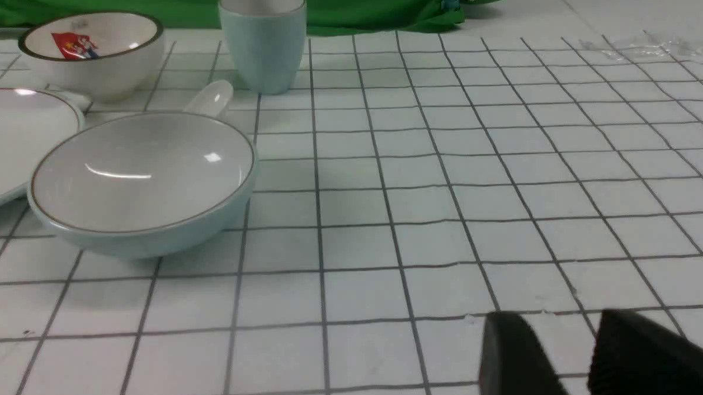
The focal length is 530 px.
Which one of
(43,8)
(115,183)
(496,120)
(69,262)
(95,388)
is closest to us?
(95,388)

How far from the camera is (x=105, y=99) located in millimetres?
474

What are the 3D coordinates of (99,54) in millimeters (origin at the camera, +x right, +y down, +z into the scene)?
(-235, -133, 512)

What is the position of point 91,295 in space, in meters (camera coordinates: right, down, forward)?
(-0.146, 0.055, 0.304)

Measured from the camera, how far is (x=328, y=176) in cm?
40.0

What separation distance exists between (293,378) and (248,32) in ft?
1.00

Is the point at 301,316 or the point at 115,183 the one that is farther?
the point at 115,183

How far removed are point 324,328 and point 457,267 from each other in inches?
3.66

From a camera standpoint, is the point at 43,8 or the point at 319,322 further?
the point at 43,8

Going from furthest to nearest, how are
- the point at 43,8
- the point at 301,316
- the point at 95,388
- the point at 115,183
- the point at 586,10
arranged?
the point at 586,10
the point at 43,8
the point at 115,183
the point at 301,316
the point at 95,388

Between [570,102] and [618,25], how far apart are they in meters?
0.24

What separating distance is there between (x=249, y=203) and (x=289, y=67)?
0.17 m

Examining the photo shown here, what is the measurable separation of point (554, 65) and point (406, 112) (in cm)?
19.7

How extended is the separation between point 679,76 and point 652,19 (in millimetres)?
182

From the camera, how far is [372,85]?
524 mm

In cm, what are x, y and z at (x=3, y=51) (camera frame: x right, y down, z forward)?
(-35.8, -15.0, 56.5)

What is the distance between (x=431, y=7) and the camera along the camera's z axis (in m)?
0.63

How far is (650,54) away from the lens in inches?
23.46

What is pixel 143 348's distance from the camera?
0.907 feet

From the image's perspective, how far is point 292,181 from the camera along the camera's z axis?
0.40 metres

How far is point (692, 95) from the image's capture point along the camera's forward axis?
1.701ft

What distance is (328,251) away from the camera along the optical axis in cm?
33.6

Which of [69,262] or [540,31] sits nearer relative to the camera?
[69,262]
